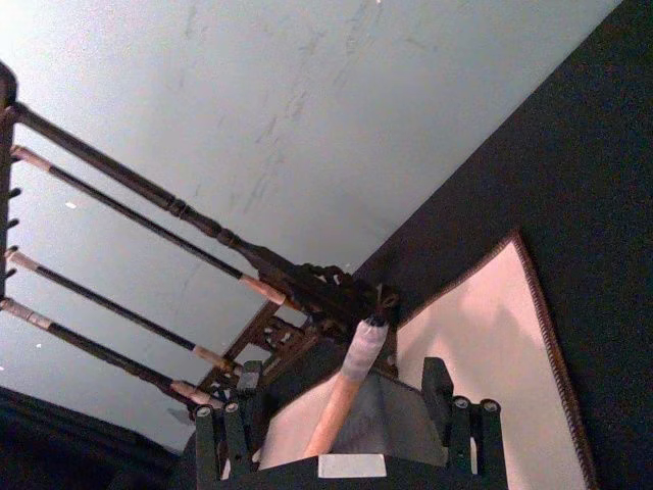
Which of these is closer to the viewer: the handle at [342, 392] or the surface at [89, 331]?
The handle at [342, 392].
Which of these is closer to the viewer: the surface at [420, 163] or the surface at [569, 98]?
The surface at [569, 98].
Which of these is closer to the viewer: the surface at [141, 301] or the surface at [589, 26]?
The surface at [589, 26].
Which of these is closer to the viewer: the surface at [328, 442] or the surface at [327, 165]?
The surface at [328, 442].
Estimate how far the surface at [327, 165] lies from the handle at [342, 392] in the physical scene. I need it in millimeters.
277 millimetres.
